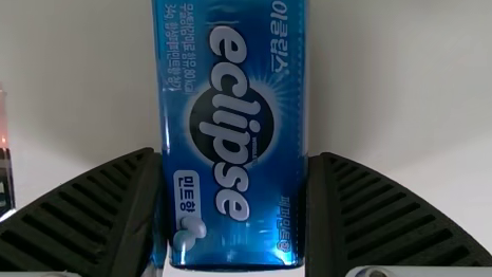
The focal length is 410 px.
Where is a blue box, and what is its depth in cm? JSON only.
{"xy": [229, 35], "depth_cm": 10.0}
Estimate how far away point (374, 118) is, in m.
0.128
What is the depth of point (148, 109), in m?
0.124
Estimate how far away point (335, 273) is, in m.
0.077
